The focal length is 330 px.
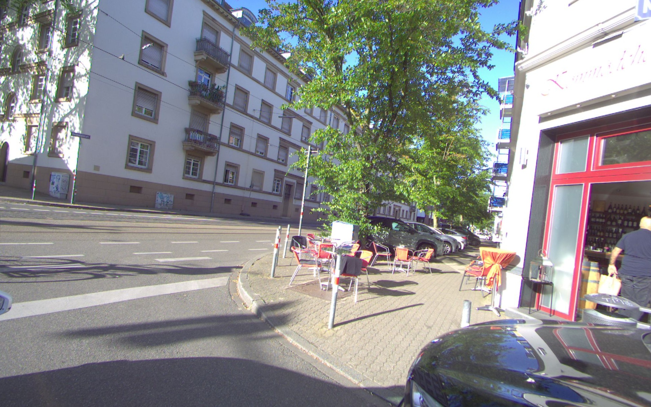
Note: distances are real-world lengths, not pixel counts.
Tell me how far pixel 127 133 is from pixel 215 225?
8.95 meters

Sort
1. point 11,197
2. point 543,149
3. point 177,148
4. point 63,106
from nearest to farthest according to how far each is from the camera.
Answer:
point 543,149 → point 11,197 → point 63,106 → point 177,148

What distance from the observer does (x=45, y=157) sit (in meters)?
20.3

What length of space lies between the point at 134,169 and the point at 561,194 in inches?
888

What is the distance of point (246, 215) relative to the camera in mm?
30318

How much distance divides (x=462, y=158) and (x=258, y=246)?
17236mm

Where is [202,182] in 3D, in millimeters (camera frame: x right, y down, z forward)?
(-9733, -2242, 26162)

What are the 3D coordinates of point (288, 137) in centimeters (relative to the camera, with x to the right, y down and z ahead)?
(-409, -768, 3554)

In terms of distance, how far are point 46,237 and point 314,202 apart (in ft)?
112

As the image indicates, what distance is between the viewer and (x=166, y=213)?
21.4 metres

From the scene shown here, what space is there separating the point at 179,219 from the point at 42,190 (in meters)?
9.35

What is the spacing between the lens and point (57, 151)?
2003cm

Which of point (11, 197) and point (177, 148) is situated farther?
point (177, 148)

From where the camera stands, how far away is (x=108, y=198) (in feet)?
65.9

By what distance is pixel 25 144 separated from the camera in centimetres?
2158

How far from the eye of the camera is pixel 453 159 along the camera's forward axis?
26117 mm

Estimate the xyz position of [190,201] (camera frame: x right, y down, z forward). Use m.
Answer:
(-10.36, -0.79, 25.38)

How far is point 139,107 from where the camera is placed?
21.7 m

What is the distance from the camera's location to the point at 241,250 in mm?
10849

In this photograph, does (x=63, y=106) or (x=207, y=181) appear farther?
(x=207, y=181)

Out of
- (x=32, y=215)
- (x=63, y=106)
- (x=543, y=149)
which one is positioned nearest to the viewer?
(x=543, y=149)

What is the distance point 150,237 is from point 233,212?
758 inches

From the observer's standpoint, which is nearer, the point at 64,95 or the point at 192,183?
the point at 64,95
